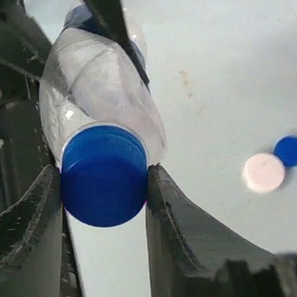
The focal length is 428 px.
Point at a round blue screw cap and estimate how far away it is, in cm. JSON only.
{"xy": [104, 175], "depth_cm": 13.0}
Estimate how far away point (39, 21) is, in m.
0.545
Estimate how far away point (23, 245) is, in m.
0.080
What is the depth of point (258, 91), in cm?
46.4
